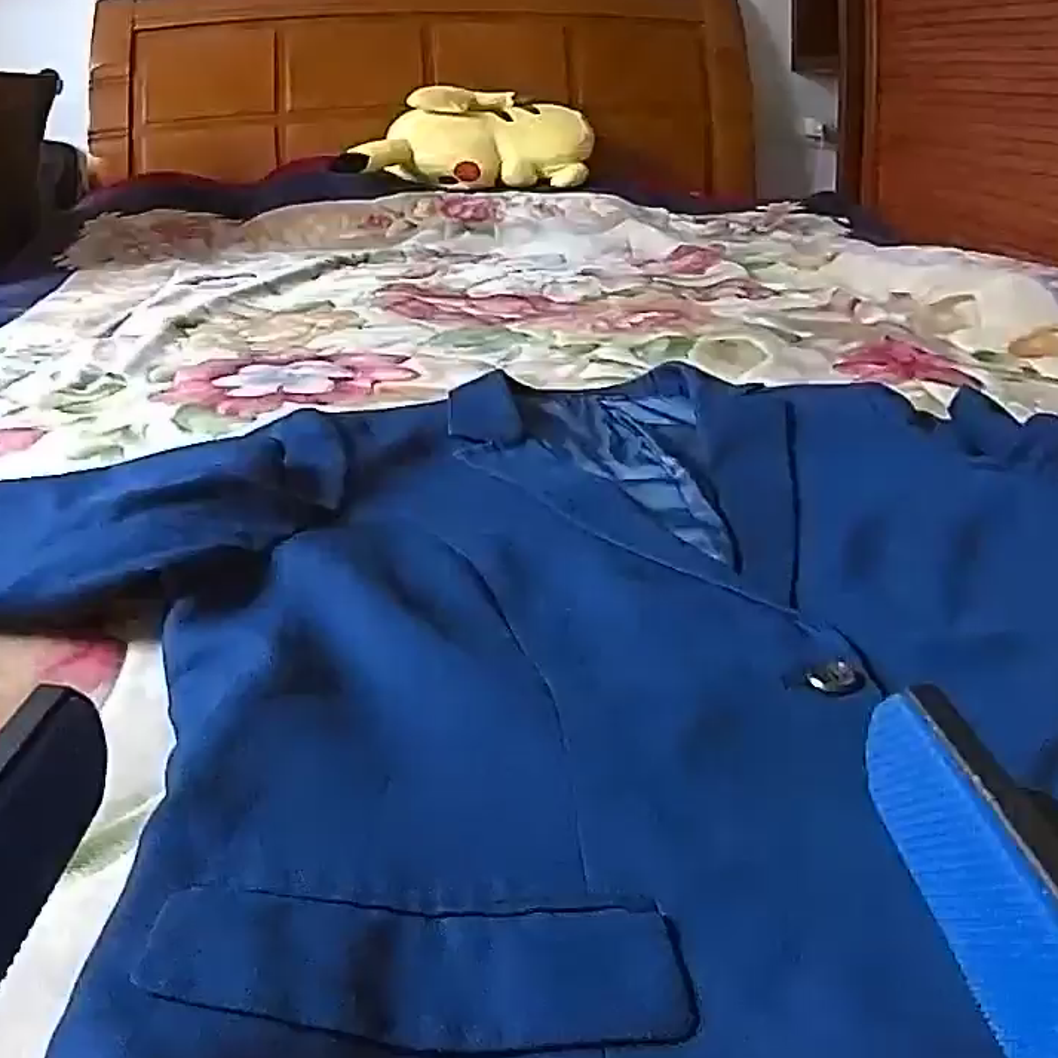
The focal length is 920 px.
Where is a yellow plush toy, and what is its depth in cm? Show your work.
Position in the image: (469, 138)
Edge pixels: (389, 130), (591, 150)
Size in the image = sqrt((591 - 389)^2 + (150 - 130)^2) = 203 px
Actual size: about 38.4 cm
Depth = focal length * actual size / size in the image = 920 * 38.4 / 203 = 174.0 cm
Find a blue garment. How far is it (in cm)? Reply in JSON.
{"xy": [518, 975], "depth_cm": 19.1}
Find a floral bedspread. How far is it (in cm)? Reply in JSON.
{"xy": [180, 325], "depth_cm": 91.5}
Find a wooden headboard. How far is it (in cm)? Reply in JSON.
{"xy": [254, 77], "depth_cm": 176.4}
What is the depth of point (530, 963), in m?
0.195
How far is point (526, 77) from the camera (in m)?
1.837
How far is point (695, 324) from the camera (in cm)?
89.5
